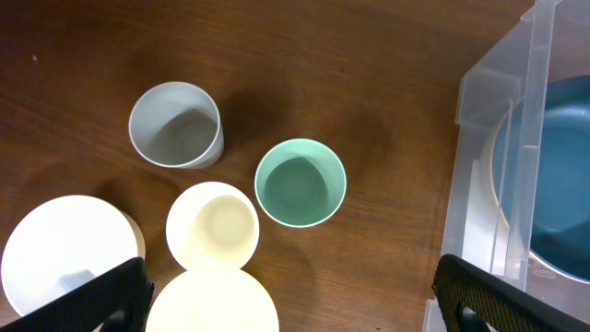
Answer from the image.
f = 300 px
### Which lies nearer to the arm's fingertips, the white bowl located at (65, 253) or the grey cup located at (175, 124)?
The closer one is the grey cup.

### How far must I translate sideways so my jaws align with the container located at (480, 120)?
215 mm to the right, roughly.

### Robot, is the green cup located at (300, 182) under 500 mm from your finger tips? Write 1 for yes and 0 for no.
1

### How far apart sideways are the gripper tips and the cream cup located at (211, 226), and in what direction?
Roughly 91 mm to the left for the cream cup located at (211, 226).

